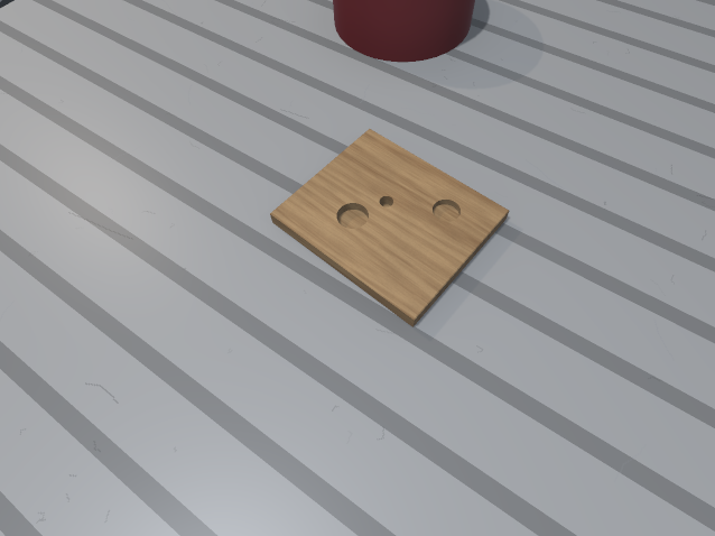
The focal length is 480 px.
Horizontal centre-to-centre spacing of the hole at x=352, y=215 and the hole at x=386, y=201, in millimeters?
22
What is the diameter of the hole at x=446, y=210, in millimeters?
16
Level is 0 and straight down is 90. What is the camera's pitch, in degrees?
59
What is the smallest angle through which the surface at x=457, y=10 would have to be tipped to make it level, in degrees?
90
